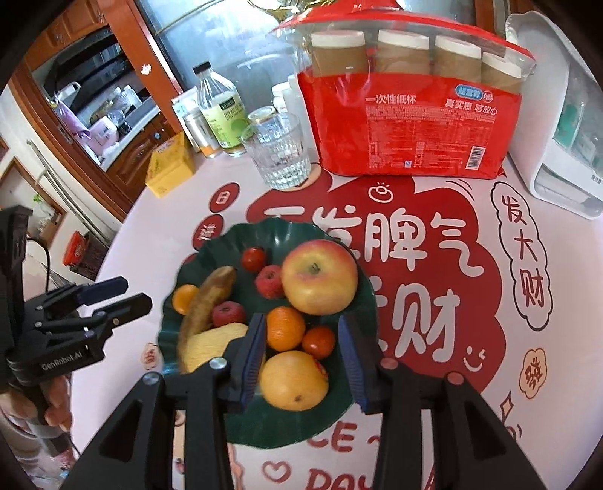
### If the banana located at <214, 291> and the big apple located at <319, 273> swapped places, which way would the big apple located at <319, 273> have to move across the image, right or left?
Left.

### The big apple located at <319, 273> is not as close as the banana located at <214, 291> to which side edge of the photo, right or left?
Left.

